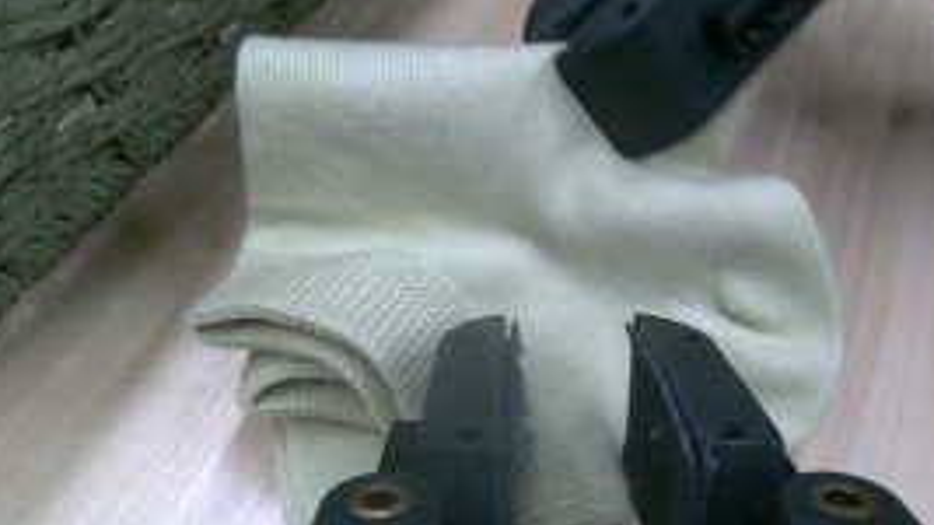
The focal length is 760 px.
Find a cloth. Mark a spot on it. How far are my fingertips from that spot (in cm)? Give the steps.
Where the fingertips would meet: at (567, 376), depth ≈ 11.2 cm
Cloth: at (453, 204), depth ≈ 9.7 cm
Ahead = object depth - fingertip depth = 9.7 - 11.2 = -1.5 cm
Right of the fingertips ≈ -1.6 cm
Down from the fingertips ≈ -2.3 cm
Total distance = √(ahead² + right² + down²) = √((-1.5)² + (-1.6)² + (-2.3)²) = 3.2 cm
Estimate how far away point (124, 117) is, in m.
0.134
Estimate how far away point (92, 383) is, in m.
0.123
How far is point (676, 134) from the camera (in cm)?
10.4
